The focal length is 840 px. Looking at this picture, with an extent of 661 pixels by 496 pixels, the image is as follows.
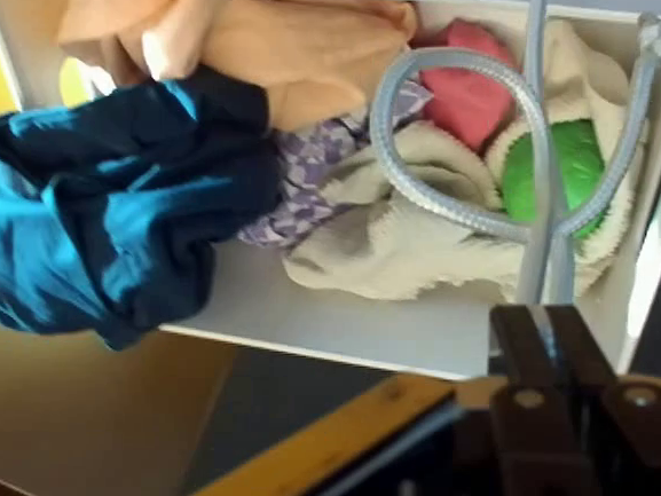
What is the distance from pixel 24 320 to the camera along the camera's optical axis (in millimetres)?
560

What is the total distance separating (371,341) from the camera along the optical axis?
62.5 cm

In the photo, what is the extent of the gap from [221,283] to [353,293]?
102 millimetres

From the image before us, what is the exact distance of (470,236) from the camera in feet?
1.916

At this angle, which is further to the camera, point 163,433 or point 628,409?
point 163,433

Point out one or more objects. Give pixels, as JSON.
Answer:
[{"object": "white shoelace", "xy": [535, 37]}]

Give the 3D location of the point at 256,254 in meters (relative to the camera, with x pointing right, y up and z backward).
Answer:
(-0.059, -0.006, -0.679)

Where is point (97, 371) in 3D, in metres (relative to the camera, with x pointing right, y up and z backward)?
(-0.199, -0.107, -0.740)

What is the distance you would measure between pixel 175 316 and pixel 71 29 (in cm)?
18.4

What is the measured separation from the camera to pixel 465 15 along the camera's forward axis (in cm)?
52.6

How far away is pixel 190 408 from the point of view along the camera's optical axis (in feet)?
2.505

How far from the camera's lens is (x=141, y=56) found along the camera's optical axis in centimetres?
51.1

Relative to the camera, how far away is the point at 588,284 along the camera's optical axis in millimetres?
594

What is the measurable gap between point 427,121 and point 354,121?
6.9cm

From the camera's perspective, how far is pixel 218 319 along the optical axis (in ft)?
2.088

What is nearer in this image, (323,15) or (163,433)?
(323,15)

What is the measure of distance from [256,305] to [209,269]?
0.117 meters

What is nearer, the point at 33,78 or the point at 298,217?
the point at 33,78
